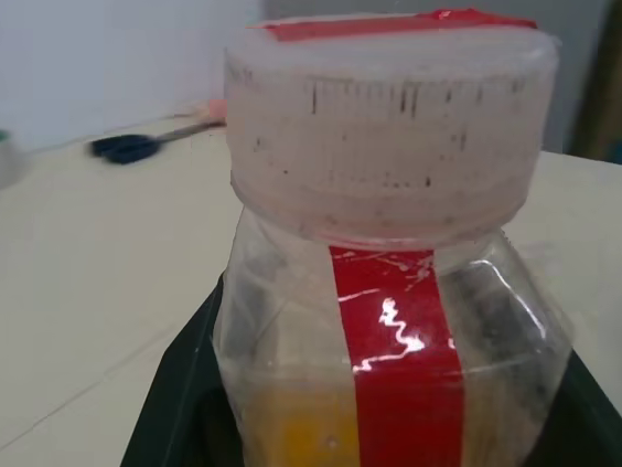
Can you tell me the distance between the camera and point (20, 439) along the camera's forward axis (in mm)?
231

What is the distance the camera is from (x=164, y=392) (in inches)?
2.47

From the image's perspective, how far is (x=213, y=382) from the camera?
0.210ft

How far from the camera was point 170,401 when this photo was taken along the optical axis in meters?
0.061

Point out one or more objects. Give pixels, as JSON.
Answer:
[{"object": "red-and-white cap", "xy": [387, 112]}]

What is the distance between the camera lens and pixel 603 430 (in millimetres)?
60

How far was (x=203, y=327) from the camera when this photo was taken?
7.1 centimetres

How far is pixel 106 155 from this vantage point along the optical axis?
59.9cm
